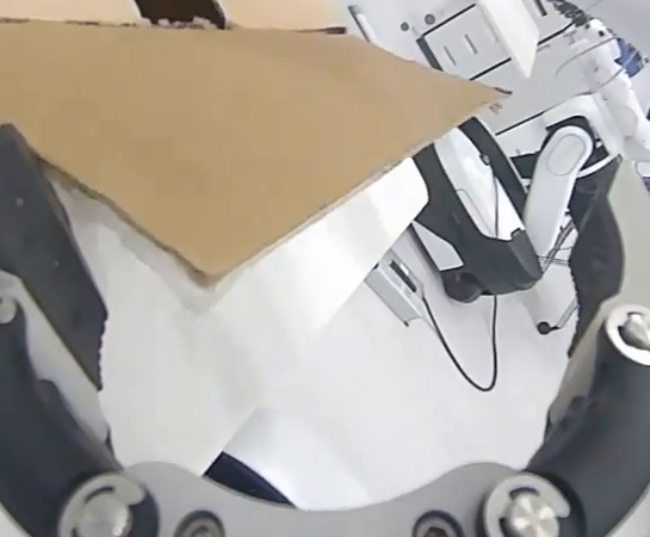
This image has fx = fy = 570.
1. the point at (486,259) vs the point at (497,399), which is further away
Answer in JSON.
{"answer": "point at (497,399)"}
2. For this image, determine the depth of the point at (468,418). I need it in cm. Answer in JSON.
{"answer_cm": 220}
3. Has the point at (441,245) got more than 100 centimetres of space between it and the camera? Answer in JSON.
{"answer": true}
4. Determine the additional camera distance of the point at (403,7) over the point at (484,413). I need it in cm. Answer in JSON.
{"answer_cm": 82}
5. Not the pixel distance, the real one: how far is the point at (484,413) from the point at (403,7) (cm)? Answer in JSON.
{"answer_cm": 220}
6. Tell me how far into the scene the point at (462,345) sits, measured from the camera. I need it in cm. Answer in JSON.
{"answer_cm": 230}
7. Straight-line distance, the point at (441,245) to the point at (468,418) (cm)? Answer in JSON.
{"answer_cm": 62}
